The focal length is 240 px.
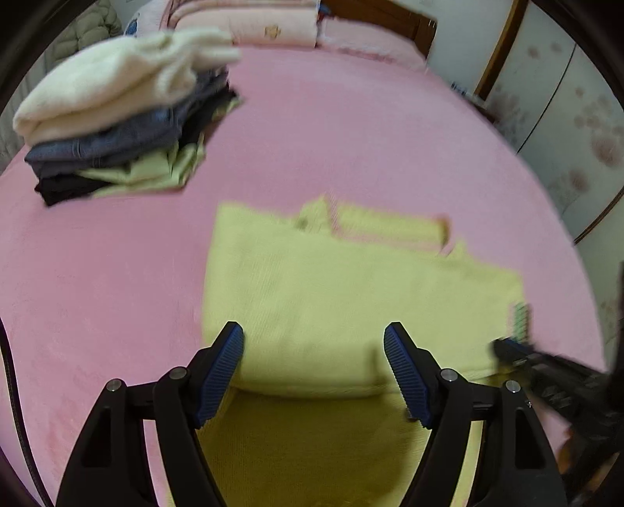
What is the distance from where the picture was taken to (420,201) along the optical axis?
0.25 meters

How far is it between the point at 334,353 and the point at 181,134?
0.810 feet

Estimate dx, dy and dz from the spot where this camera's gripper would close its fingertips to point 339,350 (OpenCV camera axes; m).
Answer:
(0.018, 0.017, 0.010)

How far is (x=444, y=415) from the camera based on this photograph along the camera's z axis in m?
0.05

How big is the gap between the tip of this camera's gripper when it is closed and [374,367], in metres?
0.05

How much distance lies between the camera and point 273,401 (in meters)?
0.12

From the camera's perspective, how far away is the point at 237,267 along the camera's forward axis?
14.9cm

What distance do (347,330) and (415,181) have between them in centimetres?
21.4

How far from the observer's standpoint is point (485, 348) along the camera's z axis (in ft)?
0.51

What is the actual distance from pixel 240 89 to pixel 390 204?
368mm

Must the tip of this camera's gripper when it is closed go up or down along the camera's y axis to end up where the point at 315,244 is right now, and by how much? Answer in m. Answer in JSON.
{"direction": "up", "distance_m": 0.049}

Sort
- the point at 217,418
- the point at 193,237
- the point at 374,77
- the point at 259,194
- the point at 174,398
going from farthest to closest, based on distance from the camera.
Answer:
the point at 374,77, the point at 259,194, the point at 193,237, the point at 217,418, the point at 174,398

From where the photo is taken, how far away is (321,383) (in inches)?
5.06

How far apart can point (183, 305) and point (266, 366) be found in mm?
72

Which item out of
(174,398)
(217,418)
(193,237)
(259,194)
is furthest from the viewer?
(259,194)

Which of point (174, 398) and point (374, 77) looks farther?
point (374, 77)

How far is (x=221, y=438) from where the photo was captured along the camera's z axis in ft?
0.34

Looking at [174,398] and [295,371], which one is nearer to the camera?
[174,398]

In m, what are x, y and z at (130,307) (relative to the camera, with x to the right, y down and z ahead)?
(-0.130, 0.031, 0.136)

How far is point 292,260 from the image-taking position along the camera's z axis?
6.33 inches

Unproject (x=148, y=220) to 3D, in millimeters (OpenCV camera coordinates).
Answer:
(-148, -40, 180)

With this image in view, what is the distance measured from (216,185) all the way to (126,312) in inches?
5.65

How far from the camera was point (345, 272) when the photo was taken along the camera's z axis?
0.17 meters

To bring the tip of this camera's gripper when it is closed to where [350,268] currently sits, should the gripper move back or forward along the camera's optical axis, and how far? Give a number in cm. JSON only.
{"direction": "forward", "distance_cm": 4.1}

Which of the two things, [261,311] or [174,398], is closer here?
[174,398]

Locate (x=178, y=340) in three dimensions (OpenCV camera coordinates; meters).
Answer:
(-0.085, 0.048, 0.132)

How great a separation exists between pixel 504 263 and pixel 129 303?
37.5cm
